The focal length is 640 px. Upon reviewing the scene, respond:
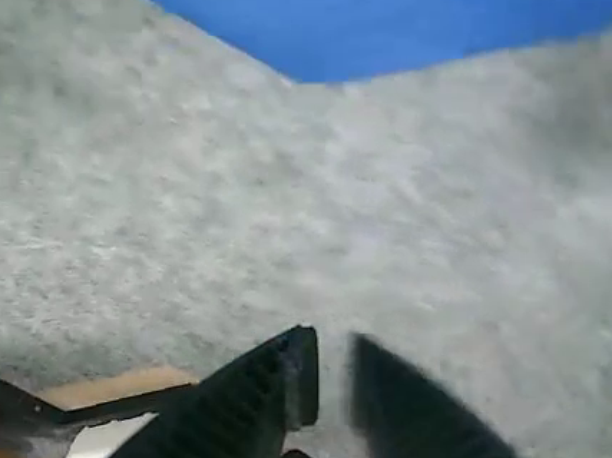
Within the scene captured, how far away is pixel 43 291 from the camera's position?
0.230m

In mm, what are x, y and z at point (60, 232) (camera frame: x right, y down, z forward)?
(-78, 1, 214)

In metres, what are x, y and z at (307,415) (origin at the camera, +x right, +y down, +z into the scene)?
(0.000, 0.036, 0.125)

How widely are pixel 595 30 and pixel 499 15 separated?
0.024 metres

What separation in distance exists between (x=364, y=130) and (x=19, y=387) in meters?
0.177

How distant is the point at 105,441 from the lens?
0.255m

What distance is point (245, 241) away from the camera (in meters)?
0.205

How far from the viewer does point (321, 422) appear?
0.807ft

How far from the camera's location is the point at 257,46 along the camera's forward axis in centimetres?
17.0

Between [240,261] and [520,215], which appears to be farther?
[240,261]

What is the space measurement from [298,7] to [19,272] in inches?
5.26

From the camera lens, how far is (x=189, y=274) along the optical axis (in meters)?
0.216

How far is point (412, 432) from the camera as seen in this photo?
101mm

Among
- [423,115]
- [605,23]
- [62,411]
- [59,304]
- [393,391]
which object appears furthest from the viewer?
[62,411]

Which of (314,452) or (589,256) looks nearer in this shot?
(589,256)

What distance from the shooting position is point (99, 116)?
7.43 inches

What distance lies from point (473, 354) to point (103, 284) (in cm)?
12.8

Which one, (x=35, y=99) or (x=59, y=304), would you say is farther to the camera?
(x=59, y=304)

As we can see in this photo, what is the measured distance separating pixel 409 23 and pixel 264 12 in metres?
0.036

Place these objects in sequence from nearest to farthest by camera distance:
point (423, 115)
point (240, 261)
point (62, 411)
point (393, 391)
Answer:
point (393, 391) < point (423, 115) < point (240, 261) < point (62, 411)

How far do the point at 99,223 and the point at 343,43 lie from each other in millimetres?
98

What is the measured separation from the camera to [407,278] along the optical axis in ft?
0.667

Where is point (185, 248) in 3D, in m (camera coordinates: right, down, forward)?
(-0.038, 0.006, 0.211)
